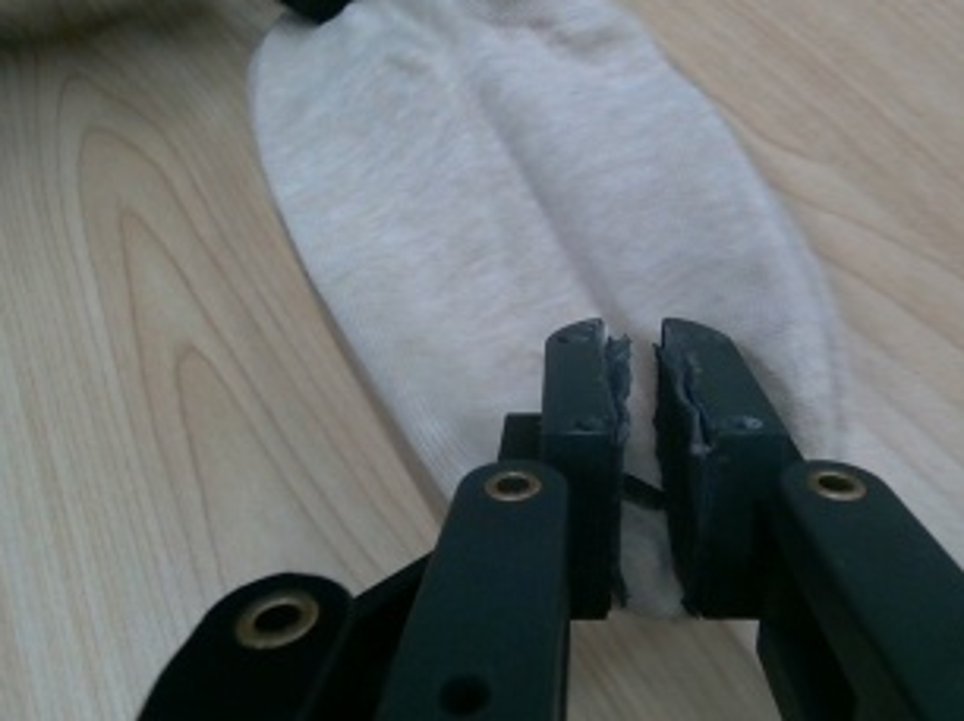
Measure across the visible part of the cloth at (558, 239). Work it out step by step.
Actual size ≈ 8.3 cm
Endpoints: (357, 357), (732, 138)
Size in the image = √((732 - 357)² + (357 - 138)²) = 434 px
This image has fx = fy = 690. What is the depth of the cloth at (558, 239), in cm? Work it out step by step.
Distance = focal length × actual size / size in the image = 690 × 8.3 / 434 = 13.2 cm
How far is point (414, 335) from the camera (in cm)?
12.3
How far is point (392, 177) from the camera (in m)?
0.152
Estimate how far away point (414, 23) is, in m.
0.172
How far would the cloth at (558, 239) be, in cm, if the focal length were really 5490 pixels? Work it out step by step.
Distance = focal length × actual size / size in the image = 5490 × 8.3 / 434 = 105.0 cm
